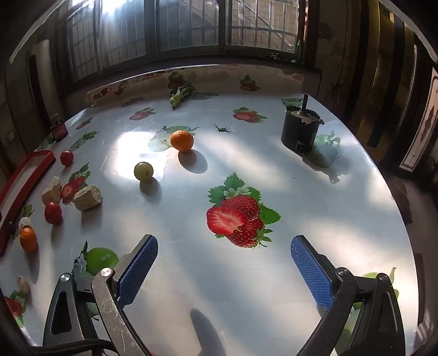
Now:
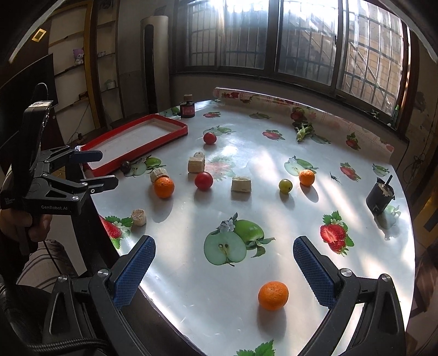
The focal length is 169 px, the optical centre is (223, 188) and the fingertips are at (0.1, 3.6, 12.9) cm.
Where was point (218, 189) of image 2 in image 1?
[69, 216]
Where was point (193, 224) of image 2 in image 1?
[54, 274]
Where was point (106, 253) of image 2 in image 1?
out of view
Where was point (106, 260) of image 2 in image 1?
out of view
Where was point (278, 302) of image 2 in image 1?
out of view
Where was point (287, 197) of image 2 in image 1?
[151, 186]
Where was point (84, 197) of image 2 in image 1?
out of view
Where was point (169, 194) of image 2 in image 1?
[34, 245]
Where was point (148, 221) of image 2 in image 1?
[30, 285]
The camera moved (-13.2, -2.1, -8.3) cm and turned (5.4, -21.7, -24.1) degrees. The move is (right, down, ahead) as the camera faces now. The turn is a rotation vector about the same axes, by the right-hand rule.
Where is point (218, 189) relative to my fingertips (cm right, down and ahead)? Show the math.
Match in image 1: (69, 216)
Lens distortion: too large to triangulate
Estimated depth ≈ 31.0 cm
Right of the camera = (x - centre x) * depth / focal length = (218 - 223) * 31.0 / 169 = -0.9 cm
Down from the camera = (y - centre y) * depth / focal length = (189 - 188) * 31.0 / 169 = 0.2 cm
Offset = (right, down, depth) - fingertips = (-0.9, 0.2, 31.0) - (0.1, 3.6, 12.9) = (-1.0, -3.4, 18.1) cm
Between the fingers? no
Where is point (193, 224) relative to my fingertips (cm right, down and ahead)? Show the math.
Match in image 1: (54, 274)
Lens distortion: too large to triangulate
Estimated depth ≈ 25.0 cm
Right of the camera ≈ -4.5 cm
Down from the camera ≈ 5.5 cm
Offset = (right, down, depth) - fingertips = (-4.5, 5.5, 25.0) - (0.1, 3.6, 12.9) = (-4.6, 1.9, 12.1) cm
Between the fingers? no
